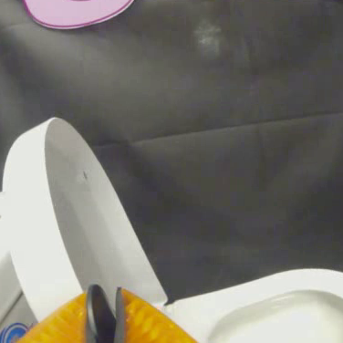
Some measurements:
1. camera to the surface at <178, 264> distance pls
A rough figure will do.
79 centimetres.
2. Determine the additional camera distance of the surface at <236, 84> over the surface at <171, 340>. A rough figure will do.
58 centimetres.
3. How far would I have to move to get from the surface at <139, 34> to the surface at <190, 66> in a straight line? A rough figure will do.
14 centimetres.
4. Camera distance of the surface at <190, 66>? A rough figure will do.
65 centimetres.
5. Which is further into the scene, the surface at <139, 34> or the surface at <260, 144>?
The surface at <260, 144>.
